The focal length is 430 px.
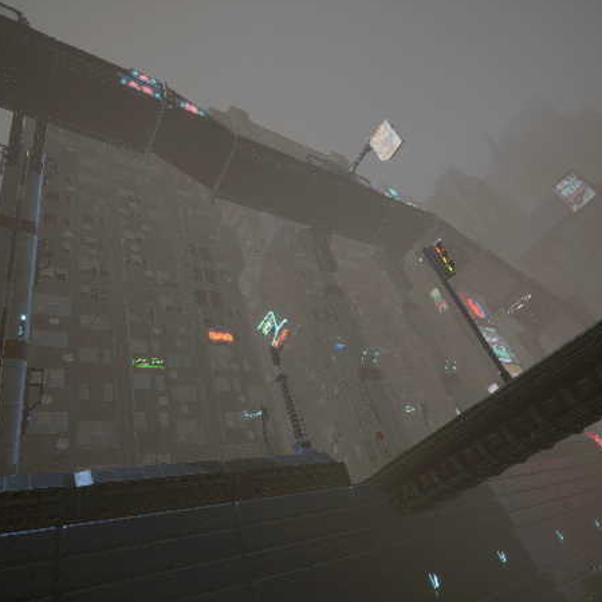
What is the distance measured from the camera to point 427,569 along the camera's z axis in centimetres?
1914

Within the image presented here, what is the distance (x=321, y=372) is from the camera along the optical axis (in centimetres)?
4159

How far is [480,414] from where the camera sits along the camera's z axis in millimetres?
17642

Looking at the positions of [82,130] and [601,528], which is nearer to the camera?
[601,528]

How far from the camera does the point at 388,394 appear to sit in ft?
109

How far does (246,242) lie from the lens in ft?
195

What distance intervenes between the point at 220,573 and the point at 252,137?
206 feet

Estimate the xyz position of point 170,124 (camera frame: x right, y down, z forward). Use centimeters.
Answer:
(-1014, -1373, 3445)

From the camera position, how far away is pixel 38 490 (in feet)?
45.2

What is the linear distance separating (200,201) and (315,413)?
25.9 metres

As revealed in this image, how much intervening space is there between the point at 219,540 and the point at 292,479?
15.4 ft

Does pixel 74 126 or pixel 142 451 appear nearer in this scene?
pixel 142 451

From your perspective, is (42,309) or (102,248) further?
(102,248)

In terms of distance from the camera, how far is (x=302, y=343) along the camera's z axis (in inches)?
1766

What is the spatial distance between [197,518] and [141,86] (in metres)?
28.6

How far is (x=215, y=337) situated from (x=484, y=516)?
22960mm

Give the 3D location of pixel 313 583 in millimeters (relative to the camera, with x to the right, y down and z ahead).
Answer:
(463, 10822, 15800)

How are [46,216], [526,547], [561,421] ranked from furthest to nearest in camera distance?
[46,216] → [526,547] → [561,421]

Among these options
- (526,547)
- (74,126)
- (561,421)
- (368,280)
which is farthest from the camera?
(368,280)

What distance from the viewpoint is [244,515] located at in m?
16.3

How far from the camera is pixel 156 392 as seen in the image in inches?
1149

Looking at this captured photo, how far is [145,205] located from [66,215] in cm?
786

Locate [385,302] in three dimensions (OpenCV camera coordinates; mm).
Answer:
(11369, 287, 57608)
